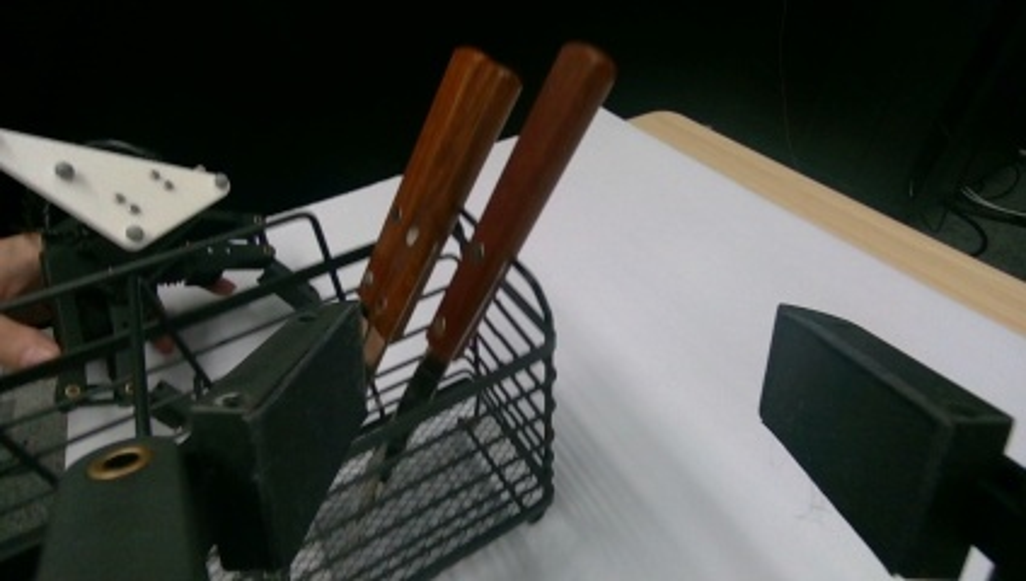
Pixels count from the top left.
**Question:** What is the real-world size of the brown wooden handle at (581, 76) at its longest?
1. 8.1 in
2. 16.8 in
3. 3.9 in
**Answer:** 3. 3.9 in

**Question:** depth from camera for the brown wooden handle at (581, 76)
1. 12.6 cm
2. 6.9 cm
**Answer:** 1. 12.6 cm

